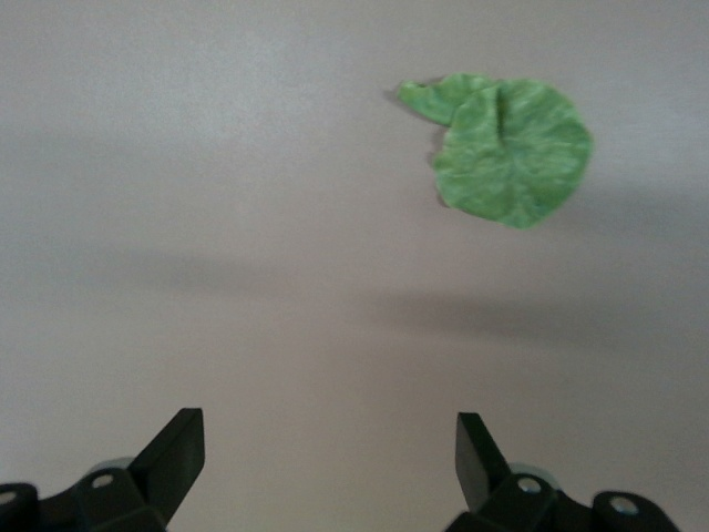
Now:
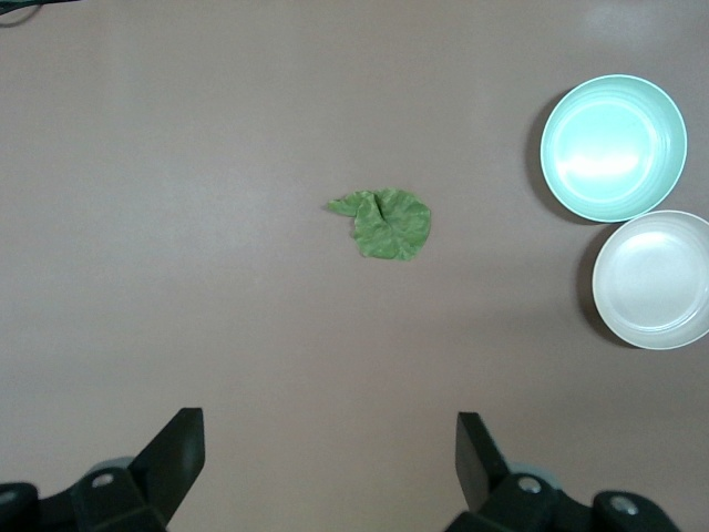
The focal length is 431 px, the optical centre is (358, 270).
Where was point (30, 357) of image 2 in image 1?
out of view
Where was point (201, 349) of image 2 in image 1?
[136, 303]
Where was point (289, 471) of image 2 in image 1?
[253, 502]
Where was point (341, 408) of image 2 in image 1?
[348, 438]
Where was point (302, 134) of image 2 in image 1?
out of view
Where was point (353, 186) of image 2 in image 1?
[458, 63]
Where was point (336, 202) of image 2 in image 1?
[417, 88]
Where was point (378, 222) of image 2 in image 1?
[491, 146]
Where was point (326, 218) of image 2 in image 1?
[390, 118]
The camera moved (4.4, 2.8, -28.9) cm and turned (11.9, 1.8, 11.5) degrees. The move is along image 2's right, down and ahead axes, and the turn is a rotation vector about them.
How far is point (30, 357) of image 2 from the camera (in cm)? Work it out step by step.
In image 1: out of view, so can't triangulate
Estimated depth ≈ 66.0 cm
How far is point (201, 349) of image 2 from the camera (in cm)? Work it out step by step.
In image 1: (136, 303)
Lens distortion: small
Without the rotation = (136, 303) rotated by (-11.9, -1.8, -11.5) degrees = (128, 446)
Shift in y = 446 - 349 = 97 px
Pixels from centre = 446 - 270 = 176 px
Depth = (focal length · move down - pixels from centre · move ahead) / shift = (431 · 2.8 - 176 · (-28.9)) / 97 = (1206.8 - (-5086.4)) / 97 = 6293.2 / 97 = 64.9 cm
